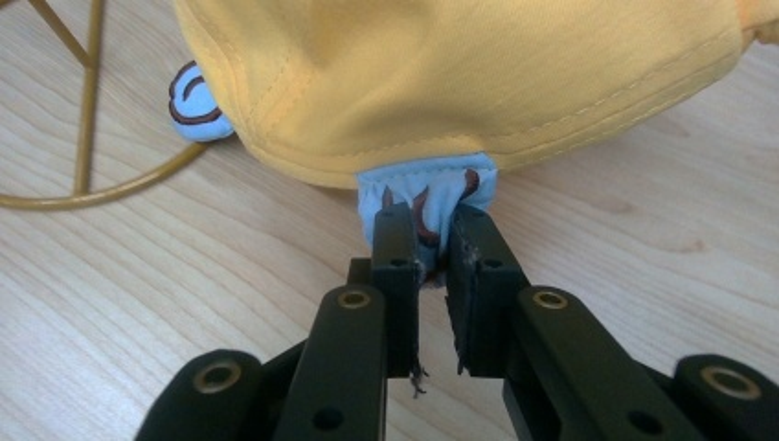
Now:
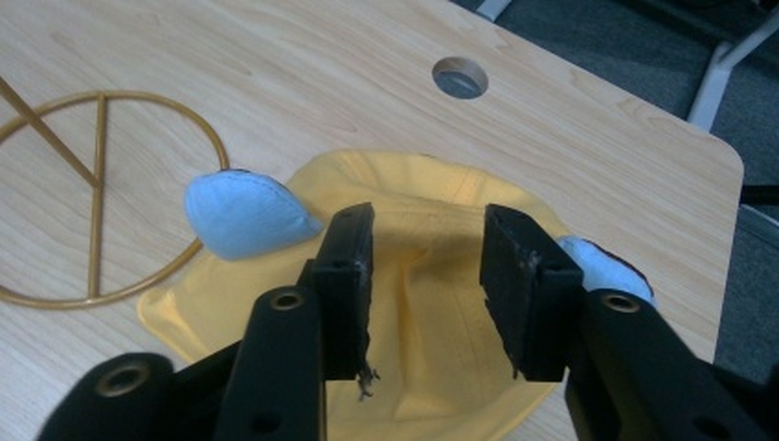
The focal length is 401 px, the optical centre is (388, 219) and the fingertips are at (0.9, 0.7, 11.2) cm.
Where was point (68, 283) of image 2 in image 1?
[51, 180]
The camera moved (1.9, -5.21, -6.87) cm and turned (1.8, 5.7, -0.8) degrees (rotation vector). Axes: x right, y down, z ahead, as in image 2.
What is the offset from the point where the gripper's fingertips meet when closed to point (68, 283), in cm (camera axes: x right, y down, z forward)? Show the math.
Match in image 1: (51, 180)
Lens distortion: small
Without the rotation = (51, 180) rotated by (-1.8, -5.7, 0.8) degrees = (-22, 184)
Disparity in y = 184 − 283 = -99 px
Pixels from centre = 184 − 219 = -35 px
Depth = (focal length × move down − pixels from centre × move ahead) ÷ disparity = (401 × (-5.21) − (-35) × (-6.87)) ÷ (-99) = (-2089.21 − 240.45) ÷ (-99) = -2329.66 ÷ (-99) = 23.5 cm
Right of the camera ≈ -19.0 cm
Down from the camera ≈ 3.8 cm
Offset = (right, down, depth) − fingertips = (-19.0, 3.8, 23.5) − (0.9, 0.7, 11.2) = (-19.9, 3.1, 12.3) cm
Between the fingers? no
